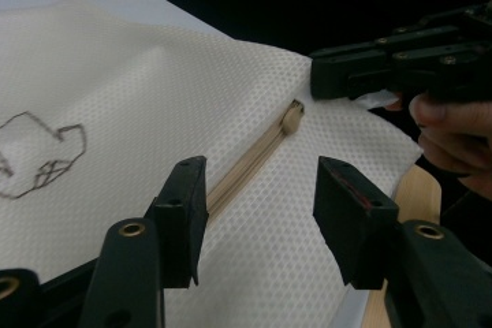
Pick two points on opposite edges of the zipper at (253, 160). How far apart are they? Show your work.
Physical size: about 1.2 cm
Edge pixels: (244, 152), (260, 167)
Apparent size = sqrt((260 - 244)^2 + (167 - 152)^2) = 22 px
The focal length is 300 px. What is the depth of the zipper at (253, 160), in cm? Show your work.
Distance = focal length * physical size / apparent size = 300 * 1.2 / 22 = 16.4 cm
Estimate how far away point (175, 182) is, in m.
0.09
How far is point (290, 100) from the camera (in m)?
0.17
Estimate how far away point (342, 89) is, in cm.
17.5
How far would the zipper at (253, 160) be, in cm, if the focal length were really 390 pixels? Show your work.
Distance = focal length * physical size / apparent size = 390 * 1.2 / 22 = 21.3 cm
